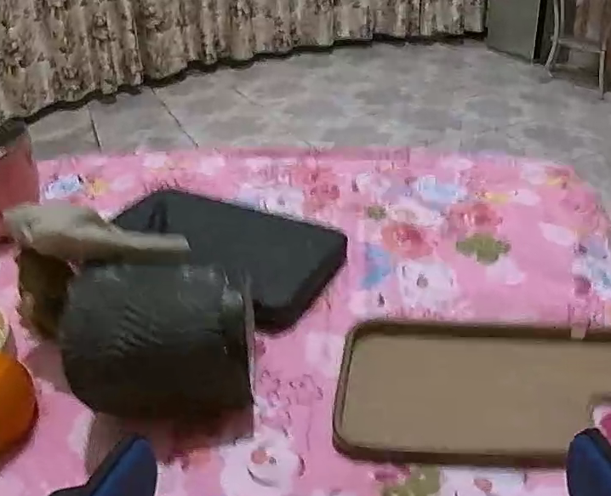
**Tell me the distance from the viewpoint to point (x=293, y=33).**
243.3 cm.

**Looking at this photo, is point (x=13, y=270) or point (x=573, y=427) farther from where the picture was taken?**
Point (x=13, y=270).

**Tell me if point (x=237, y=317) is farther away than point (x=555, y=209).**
No.

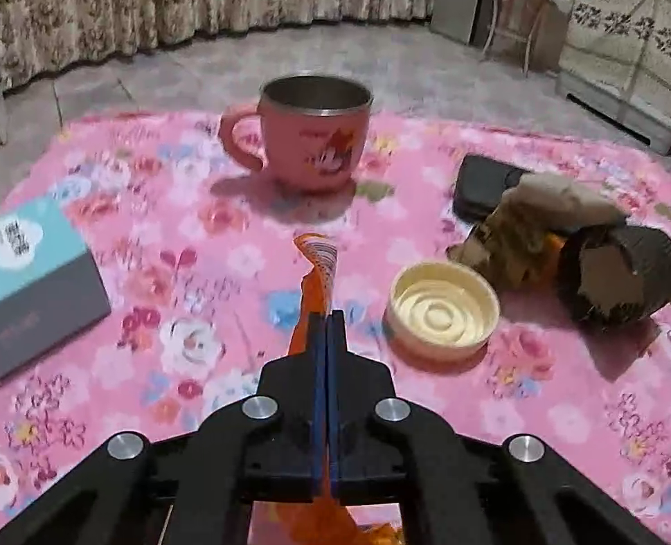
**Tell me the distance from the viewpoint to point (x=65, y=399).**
17.2 cm.

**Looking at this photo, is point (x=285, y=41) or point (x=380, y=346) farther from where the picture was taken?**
Point (x=285, y=41).

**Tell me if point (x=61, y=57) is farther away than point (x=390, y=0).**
No.

